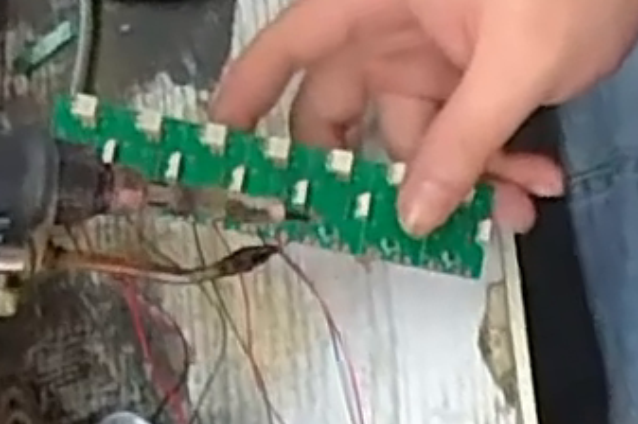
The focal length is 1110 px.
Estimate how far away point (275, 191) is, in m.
0.336
